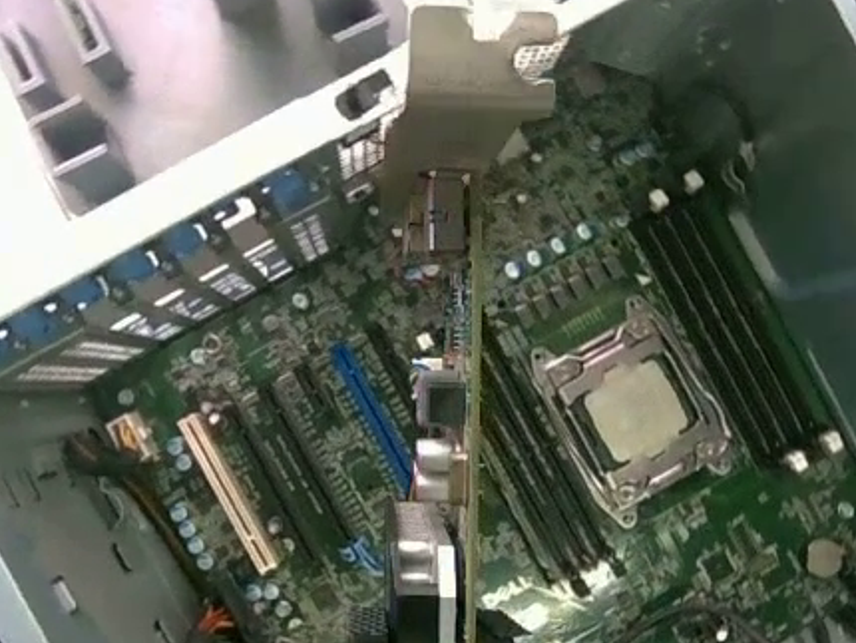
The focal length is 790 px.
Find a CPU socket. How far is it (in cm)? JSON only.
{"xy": [640, 421], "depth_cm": 39.2}
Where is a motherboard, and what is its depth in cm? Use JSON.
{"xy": [665, 460], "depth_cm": 39.4}
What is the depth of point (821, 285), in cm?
35.8
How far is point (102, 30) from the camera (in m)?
0.386
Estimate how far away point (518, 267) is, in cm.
39.1
